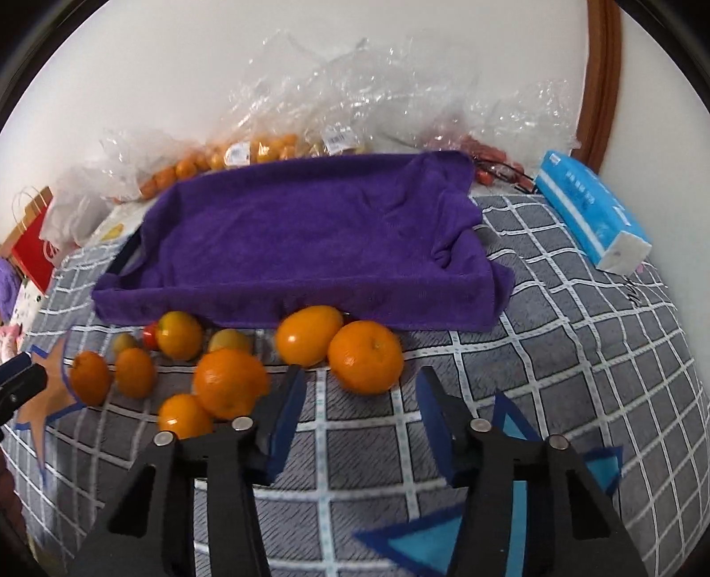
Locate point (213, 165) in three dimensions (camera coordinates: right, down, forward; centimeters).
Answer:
(-24.0, -21.2, 38.8)

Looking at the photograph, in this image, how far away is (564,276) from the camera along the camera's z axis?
0.18 meters

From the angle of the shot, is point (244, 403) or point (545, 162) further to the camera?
point (545, 162)

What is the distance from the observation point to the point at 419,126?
0.988 feet

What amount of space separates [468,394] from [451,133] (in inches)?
12.43

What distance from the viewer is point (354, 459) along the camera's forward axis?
4.62 inches

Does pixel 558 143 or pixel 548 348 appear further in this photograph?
pixel 558 143

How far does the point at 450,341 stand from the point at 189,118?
57.2 cm

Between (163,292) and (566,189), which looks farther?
(566,189)

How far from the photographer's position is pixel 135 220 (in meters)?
0.32

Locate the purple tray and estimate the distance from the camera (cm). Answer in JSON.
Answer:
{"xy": [309, 288], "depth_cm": 15.5}

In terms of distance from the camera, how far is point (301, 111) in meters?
0.35

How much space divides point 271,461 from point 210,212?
0.30 metres

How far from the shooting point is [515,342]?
155 millimetres

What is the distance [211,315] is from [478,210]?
202mm

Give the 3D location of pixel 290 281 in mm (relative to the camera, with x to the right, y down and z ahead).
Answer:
(-37, -4, 156)

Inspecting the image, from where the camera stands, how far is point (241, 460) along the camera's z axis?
0.192 feet

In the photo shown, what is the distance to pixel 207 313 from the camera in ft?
0.54
